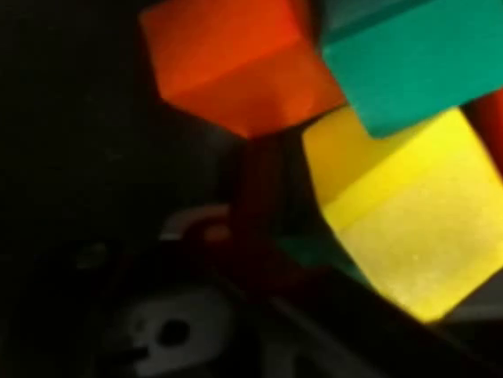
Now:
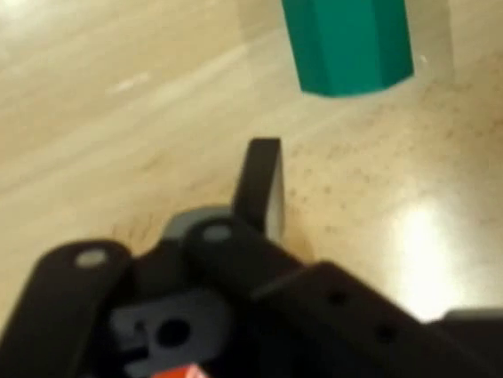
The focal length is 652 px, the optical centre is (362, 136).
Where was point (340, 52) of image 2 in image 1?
out of view
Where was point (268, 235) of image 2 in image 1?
on the gripper
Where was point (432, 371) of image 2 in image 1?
on the gripper
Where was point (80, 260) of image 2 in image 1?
on the gripper
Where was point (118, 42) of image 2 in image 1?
out of view
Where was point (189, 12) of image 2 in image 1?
out of view
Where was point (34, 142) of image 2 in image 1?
out of view
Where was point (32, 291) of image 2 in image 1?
on the gripper
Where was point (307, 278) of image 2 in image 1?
on the gripper
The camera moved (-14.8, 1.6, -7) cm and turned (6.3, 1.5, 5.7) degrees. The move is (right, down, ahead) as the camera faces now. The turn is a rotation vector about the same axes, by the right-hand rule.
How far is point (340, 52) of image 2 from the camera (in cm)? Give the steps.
Same point in image 1: out of view, so can't triangulate
Depth ≈ 18.8 cm
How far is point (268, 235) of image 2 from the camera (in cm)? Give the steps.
Same point in image 1: it moves with the camera, so can't triangulate
Depth ≈ 12.5 cm
